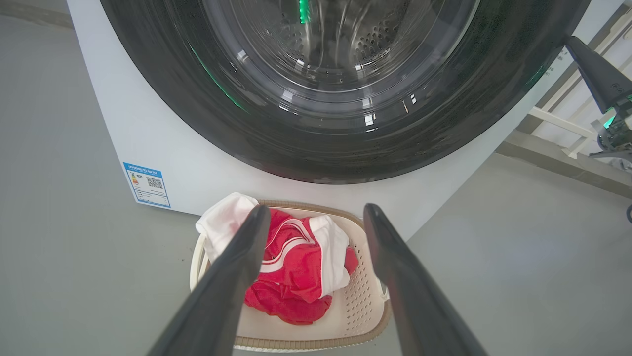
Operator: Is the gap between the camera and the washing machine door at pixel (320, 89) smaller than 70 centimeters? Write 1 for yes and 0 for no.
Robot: 1
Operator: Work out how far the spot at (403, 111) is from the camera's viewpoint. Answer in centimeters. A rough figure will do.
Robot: In camera coordinates, the spot at (403, 111) has a depth of 31 centimeters.
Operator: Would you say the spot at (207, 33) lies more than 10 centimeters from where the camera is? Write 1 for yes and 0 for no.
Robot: 1
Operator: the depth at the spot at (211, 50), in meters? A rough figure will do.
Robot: The depth of the spot at (211, 50) is 0.28 meters.
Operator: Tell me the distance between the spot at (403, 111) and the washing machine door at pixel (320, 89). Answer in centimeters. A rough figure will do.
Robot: As the crow flies, the spot at (403, 111) to the washing machine door at pixel (320, 89) is 11 centimeters.
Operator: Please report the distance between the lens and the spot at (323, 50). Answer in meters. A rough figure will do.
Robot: Measured from the camera, the spot at (323, 50) is 0.31 meters away.
